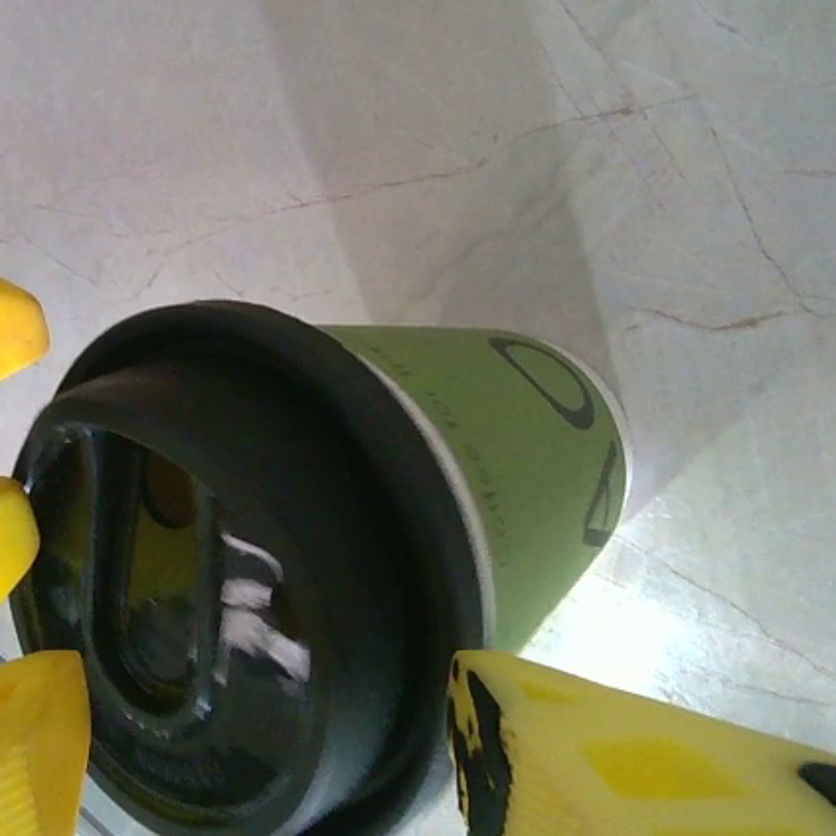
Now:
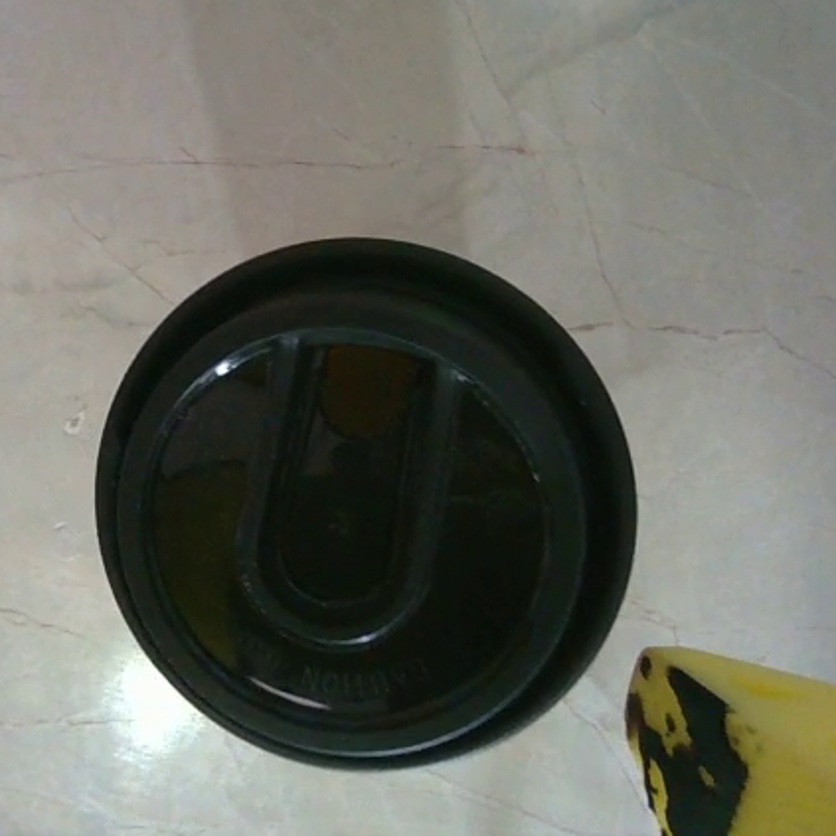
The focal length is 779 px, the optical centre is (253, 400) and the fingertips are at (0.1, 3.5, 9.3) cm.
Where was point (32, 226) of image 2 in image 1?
[190, 289]
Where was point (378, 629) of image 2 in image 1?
[175, 729]
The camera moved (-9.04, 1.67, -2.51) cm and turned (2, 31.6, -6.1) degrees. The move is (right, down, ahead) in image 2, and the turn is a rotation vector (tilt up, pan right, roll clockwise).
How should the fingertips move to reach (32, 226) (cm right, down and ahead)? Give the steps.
Match in image 1: (190, 289)
Lens distortion: small
Corrected for the turn = (190, 289) rotated by (-2, -31.6, 6.1) degrees = (-299, 261)
Shift in x = -299 − 32 = -331 px
Pixels from centre = -299 − 253 = -552 px
Depth = (focal length × move right − pixels from centre × move ahead) / shift = (779 × (-9.04) − (-552) × (-2.51)) / (-331) = (-7042.16 − 1385.52) / (-331) = -8427.68 / (-331) = 25.5 cm
Right of the camera = (x − centre x) × depth / focal length = (32 − 253) × 25.5 / 779 = -7.2 cm
Down from the camera = (y − centre y) × depth / focal length = (226 − 400) × 25.5 / 779 = -5.7 cm
From the fingertips = (right, down, depth) − fingertips = (-7.2, -5.7, 25.5) − (0.1, 3.5, 9.3) = (-7.3, -9.2, 16.2) cm
Between the fingers? no
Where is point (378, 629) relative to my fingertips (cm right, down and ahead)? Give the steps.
Match in image 1: (175, 729)
Lens distortion: small
Corrected for the turn = (175, 729) rotated by (-2, -31.6, 6.1) degrees = (-400, 816)
Shift in x = -400 − 378 = -778 px
Pixels from centre = -400 − 253 = -653 px
Depth = (focal length × move right − pixels from centre × move ahead) / shift = (779 × (-9.04) − (-653) × (-2.51)) / (-778) = (-7042.16 − 1639.03) / (-778) = -8681.19 / (-778) = 11.2 cm
Right of the camera = (x − centre x) × depth / focal length = (378 − 253) × 11.2 / 779 = 1.8 cm
Down from the camera = (y − centre y) × depth / focal length = (629 − 400) × 11.2 / 779 = 3.3 cm
From the fingertips = (right, down, depth) − fingertips = (1.8, 3.3, 11.2) − (0.1, 3.5, 9.3) = (1.7, -0.2, 1.9) cm
Between the fingers? no
